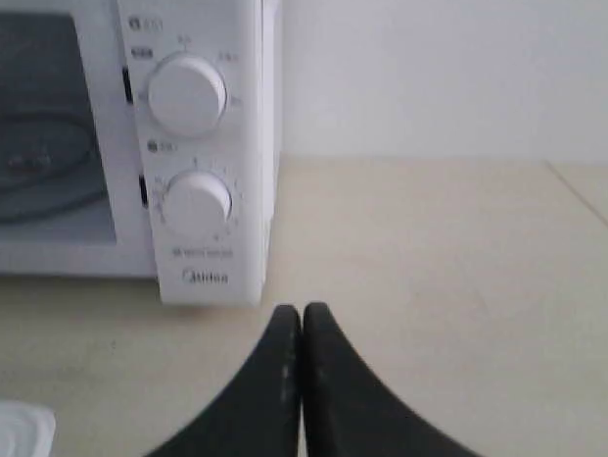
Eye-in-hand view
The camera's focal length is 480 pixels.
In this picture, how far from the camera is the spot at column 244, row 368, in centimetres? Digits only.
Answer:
8.8
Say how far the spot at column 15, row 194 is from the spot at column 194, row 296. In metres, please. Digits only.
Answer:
0.211
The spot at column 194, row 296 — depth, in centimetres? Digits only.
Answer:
38.6
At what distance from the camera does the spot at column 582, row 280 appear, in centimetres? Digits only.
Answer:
47.0
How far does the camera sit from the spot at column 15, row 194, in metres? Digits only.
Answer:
0.451
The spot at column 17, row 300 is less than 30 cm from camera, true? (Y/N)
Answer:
N.
